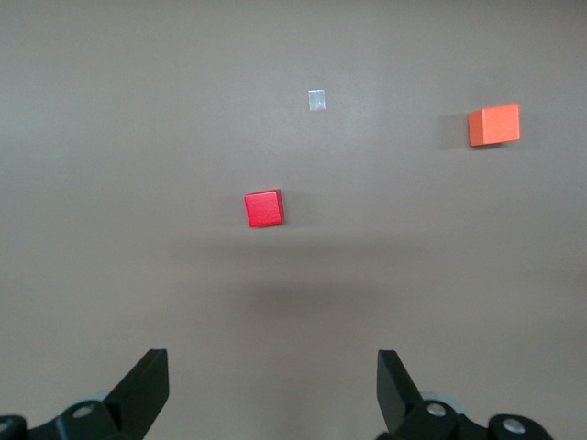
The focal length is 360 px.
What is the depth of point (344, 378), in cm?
60.9
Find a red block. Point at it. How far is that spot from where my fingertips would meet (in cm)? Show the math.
Where the fingertips would meet: pixel (274, 358), depth ≈ 16.4 cm
Red block: pixel (263, 205), depth ≈ 52.7 cm
Ahead = object depth − fingertip depth = 52.7 − 16.4 = 36.3 cm
Right of the fingertips ≈ -3.8 cm
Down from the fingertips ≈ -9.0 cm
Distance = √(ahead² + right² + down²) = √(36.3² + (-3.8)² + (-9.0)²) = 37.6 cm
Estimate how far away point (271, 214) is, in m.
0.528
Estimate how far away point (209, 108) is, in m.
0.549
